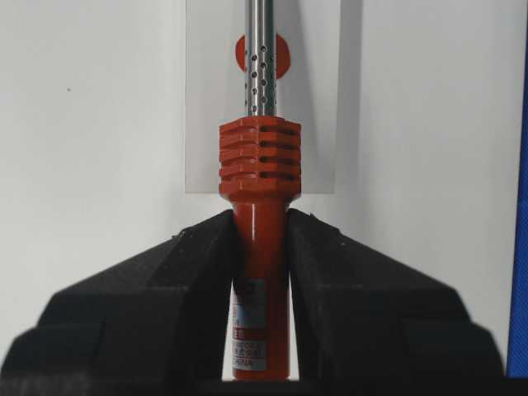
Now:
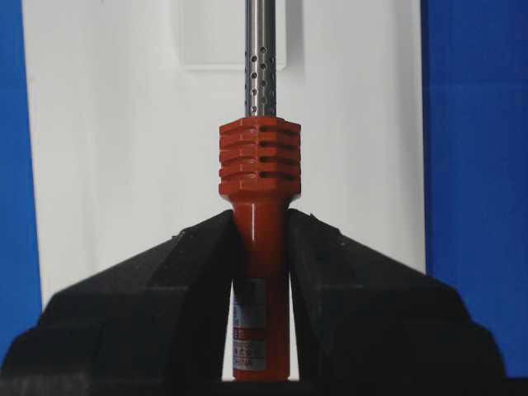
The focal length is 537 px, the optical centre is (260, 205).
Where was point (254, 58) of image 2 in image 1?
moved
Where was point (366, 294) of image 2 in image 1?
on the gripper
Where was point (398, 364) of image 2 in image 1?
on the gripper
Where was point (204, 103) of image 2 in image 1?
hidden
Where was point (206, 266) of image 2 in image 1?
on the gripper
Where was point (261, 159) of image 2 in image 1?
moved
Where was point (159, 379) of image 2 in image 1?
on the gripper
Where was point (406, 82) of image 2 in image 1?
[496, 203]
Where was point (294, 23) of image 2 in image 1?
[346, 121]
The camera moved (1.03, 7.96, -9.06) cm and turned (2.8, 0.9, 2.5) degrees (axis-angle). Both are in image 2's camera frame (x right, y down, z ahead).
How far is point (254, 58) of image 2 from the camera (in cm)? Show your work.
In image 1: it moved, so can't triangulate
Estimated depth ≈ 15.8 cm
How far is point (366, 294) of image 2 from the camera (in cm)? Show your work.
In image 1: it moves with the camera, so can't triangulate
Estimated depth ≈ 8.1 cm
